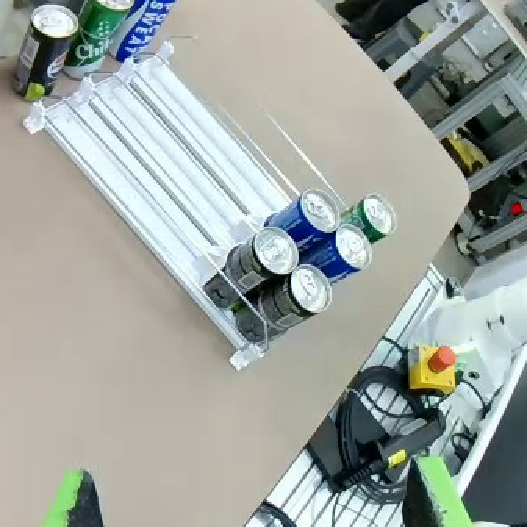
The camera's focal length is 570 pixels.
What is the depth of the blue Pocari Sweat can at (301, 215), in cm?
60.8
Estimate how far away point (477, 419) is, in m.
1.031
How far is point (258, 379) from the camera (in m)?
0.653
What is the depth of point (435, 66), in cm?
249.4
